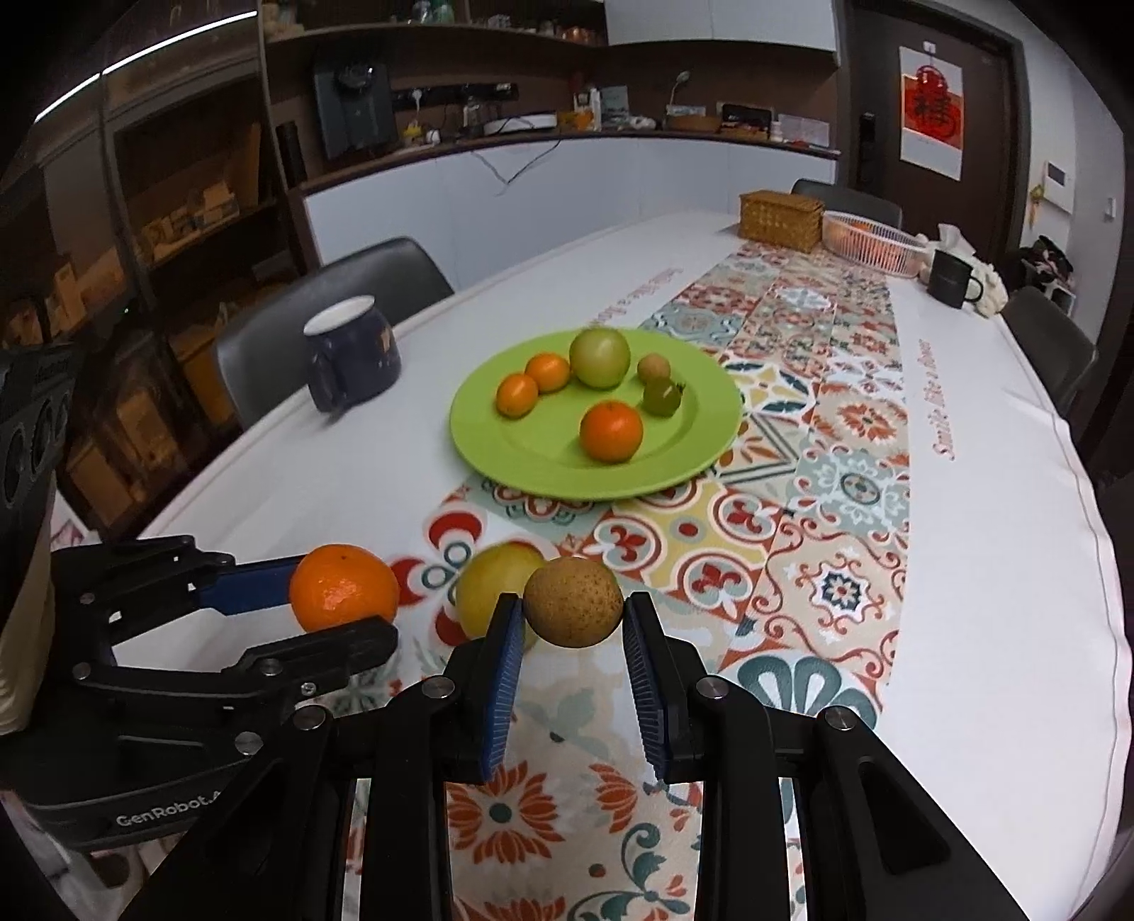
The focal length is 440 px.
After a left-right flip of the picture, where would the dark blue mug sit relative to the round brown fruit located at x=573, y=599: left or right? Return JSON. -> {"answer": "right"}
Which is horizontally closer to the right edge of the image, the dark blue mug or the round brown fruit located at x=573, y=599? Return JSON. -> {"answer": "the round brown fruit"}
Should the photographer's focus distance for the round brown fruit located at x=573, y=599 be set nearer or farther compared with that for the dark blue mug? Return JSON. -> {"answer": "nearer"}
Is it a mistake to try to cover the round brown fruit located at x=573, y=599 with a cloth cut exactly to the outline of the dark blue mug? Return JSON. -> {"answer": "no"}
With one ping from a sonar on the camera, would it pick up the echo off the round brown fruit located at x=573, y=599 after the one off the dark blue mug? Return JSON. -> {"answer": "no"}
